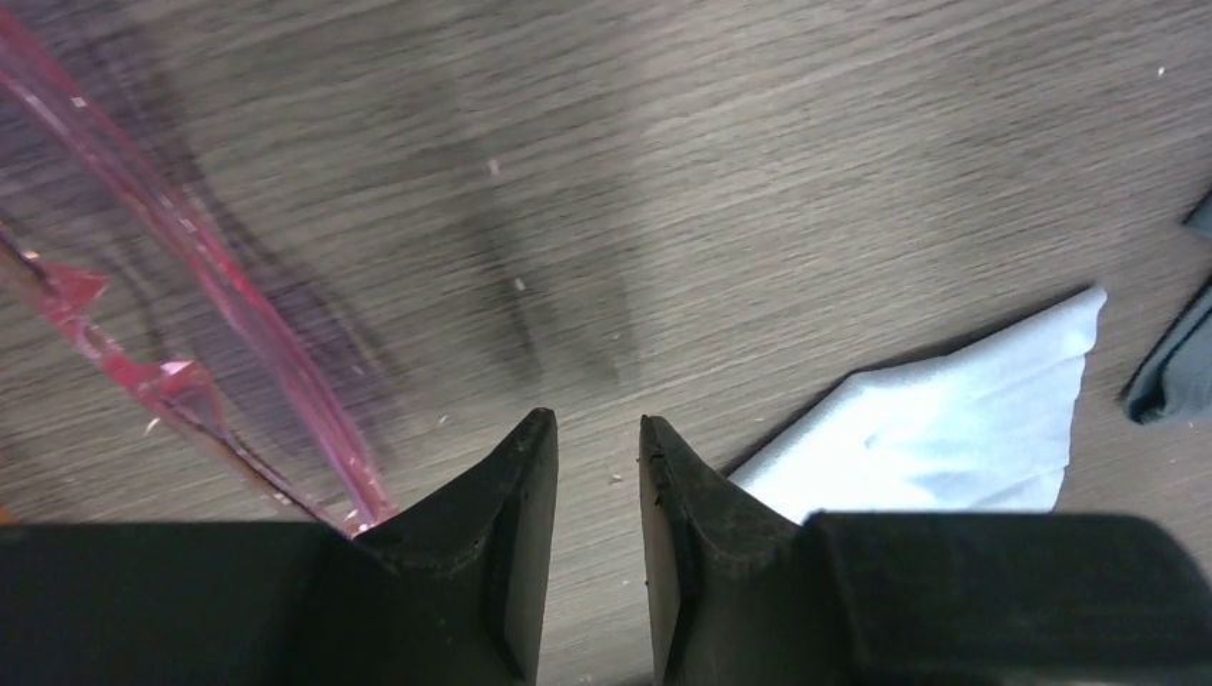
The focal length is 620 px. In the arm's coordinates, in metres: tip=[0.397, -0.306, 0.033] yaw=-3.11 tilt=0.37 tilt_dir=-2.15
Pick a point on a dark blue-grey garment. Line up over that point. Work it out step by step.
Dark blue-grey garment: pixel (1168, 393)
Spot straight below the gripper: (585, 391)
Gap right in the image ≈ 0.186 m
Gap up in the image ≈ -0.023 m
Image right, in the arm's axes = (cos(yaw), sin(yaw)) = (cos(-3.11), sin(-3.11)) = (-1.000, -0.032)
Image up, in the arm's axes = (-sin(yaw), cos(yaw)) = (0.032, -1.000)
Move = gap right × image right + gap up × image up = 0.186 × (-1.000, -0.032) + (-0.023) × (0.032, -1.000) = (-0.187, 0.017) m
New position = tip + move = (0.397, -0.306) + (-0.187, 0.017) = (0.210, -0.289) m
Distance to move = √((-0.187)² + 0.017²) = 0.188 m
Lined up before the move (within 0.02 m)? 0.188 ≥ 0.02, so no
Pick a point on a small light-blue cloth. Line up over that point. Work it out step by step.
Small light-blue cloth: pixel (936, 435)
Spot straight below the gripper: (585, 391)
Gap right in the image ≈ 0.113 m
Gap up in the image ≈ -0.035 m
Image right, in the arm's axes = (cos(yaw), sin(yaw)) = (cos(-3.11), sin(-3.11)) = (-1.000, -0.032)
Image up, in the arm's axes = (-sin(yaw), cos(yaw)) = (0.032, -1.000)
Move = gap right × image right + gap up × image up = 0.113 × (-1.000, -0.032) + (-0.035) × (0.032, -1.000) = (-0.114, 0.031) m
New position = tip + move = (0.397, -0.306) + (-0.114, 0.031) = (0.283, -0.275) m
Distance to move = √((-0.114)² + 0.031²) = 0.118 m
Lined up before the move (within 0.02 m)? 0.118 ≥ 0.02, so no
